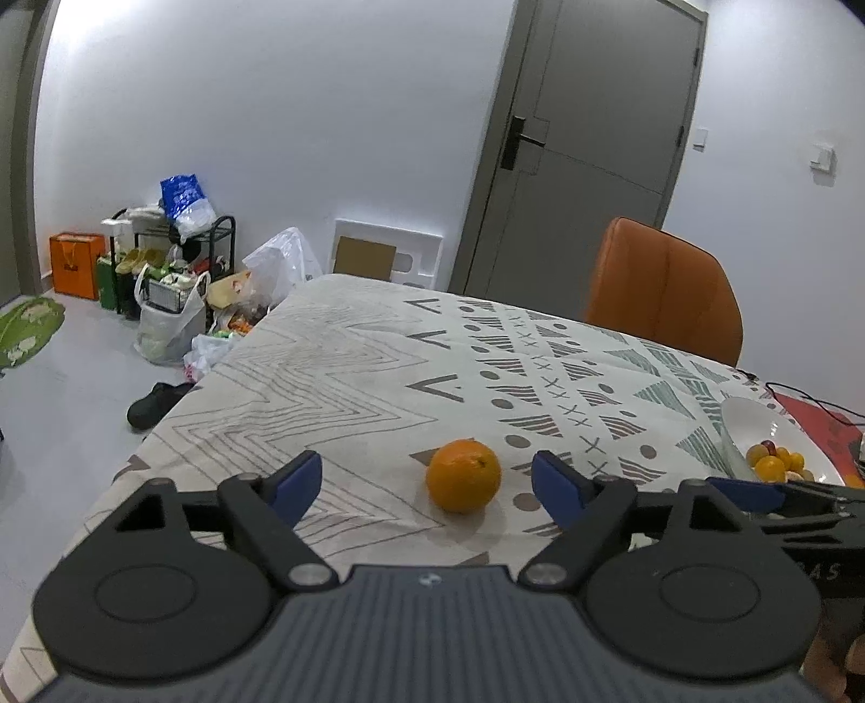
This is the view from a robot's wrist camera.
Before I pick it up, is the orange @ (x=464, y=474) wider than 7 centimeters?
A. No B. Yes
A.

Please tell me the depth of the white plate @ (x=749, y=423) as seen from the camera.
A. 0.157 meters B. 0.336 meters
B.

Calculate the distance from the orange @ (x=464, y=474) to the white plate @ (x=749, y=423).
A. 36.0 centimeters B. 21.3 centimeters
A.

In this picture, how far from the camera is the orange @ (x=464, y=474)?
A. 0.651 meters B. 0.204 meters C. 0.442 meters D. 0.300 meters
B.

